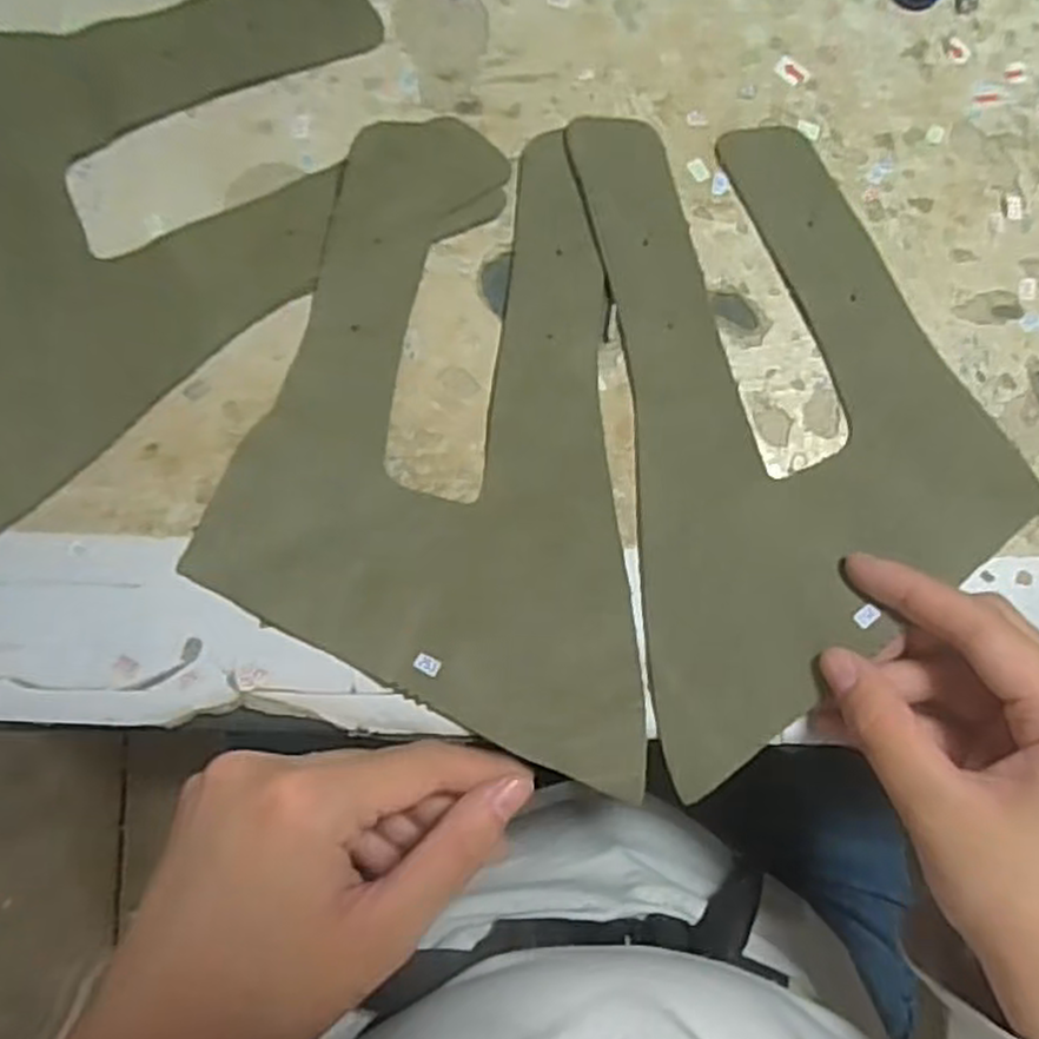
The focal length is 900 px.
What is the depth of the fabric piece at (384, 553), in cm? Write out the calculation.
Edges: (458, 121), (458, 724)
Actual size ~ 18.7 cm
Size in pixels = 724 - 121 = 603 px
Distance from the camera = focal length * actual size / size in pixels = 900 * 18.7 / 603 = 27.9 cm
